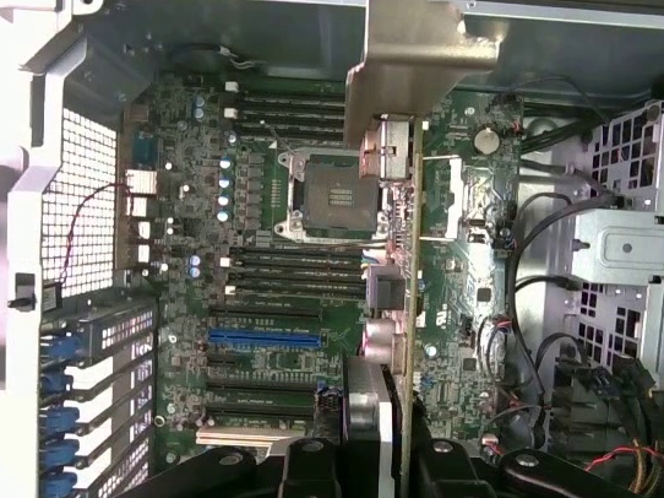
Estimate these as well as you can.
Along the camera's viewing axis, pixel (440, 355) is 39 centimetres out.
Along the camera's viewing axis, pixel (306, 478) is 9 centimetres out.
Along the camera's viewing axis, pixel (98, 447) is 30 centimetres out.
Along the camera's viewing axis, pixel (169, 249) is 39 centimetres out.
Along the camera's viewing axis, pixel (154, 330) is 39 centimetres out.
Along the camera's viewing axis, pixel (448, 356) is 39 centimetres out.
